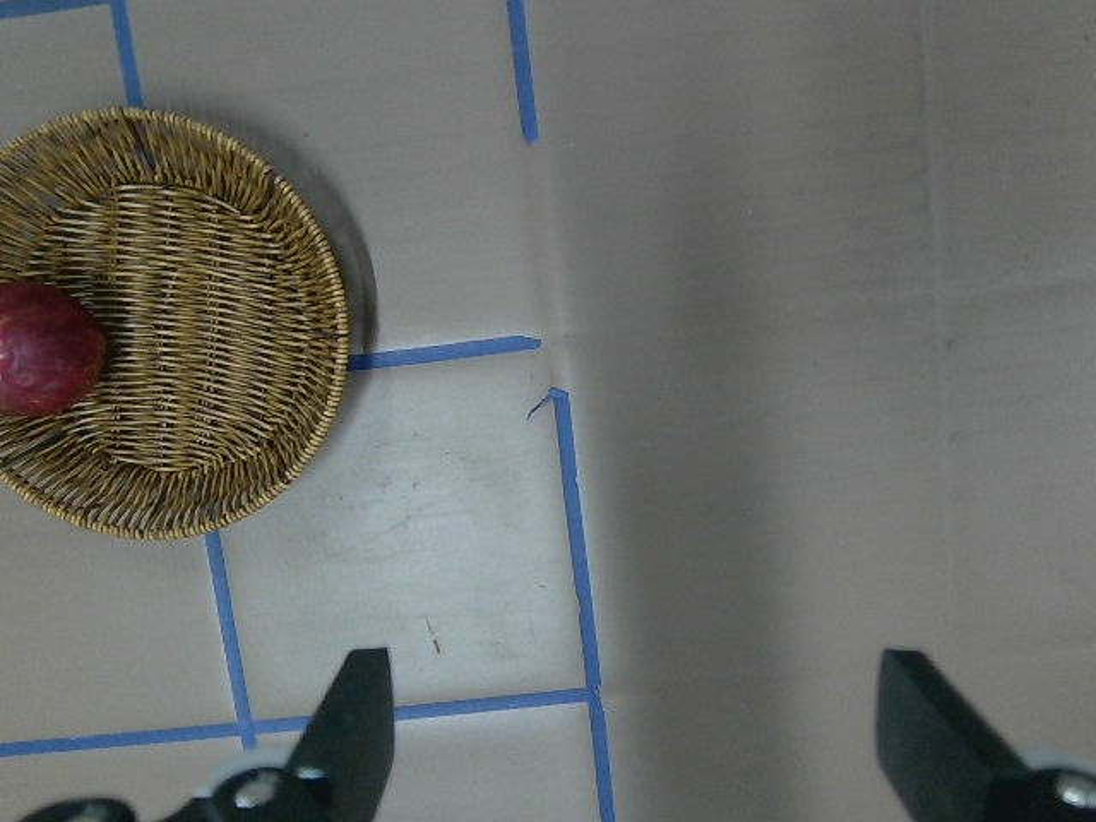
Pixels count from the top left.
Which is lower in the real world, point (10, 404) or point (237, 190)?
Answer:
It's point (237, 190).
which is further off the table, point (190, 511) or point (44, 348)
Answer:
Point (44, 348) is higher.
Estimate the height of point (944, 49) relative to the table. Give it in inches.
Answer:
It's 0.0 in up.
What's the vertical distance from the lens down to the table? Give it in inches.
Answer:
The camera is at 19.5 in.
